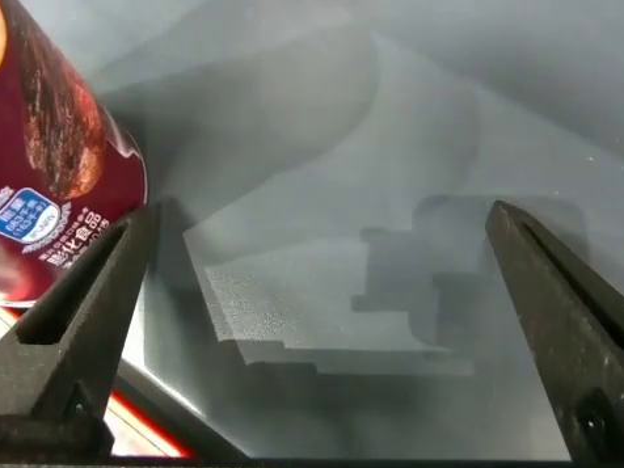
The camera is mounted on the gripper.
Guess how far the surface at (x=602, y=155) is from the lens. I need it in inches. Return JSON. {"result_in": 6}
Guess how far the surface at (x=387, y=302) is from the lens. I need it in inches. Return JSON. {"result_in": 5}
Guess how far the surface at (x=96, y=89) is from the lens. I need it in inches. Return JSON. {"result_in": 6}
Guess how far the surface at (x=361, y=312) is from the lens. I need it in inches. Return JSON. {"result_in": 5}
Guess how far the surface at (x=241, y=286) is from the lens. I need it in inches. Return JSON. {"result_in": 5}
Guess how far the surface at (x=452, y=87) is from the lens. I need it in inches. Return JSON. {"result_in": 6}
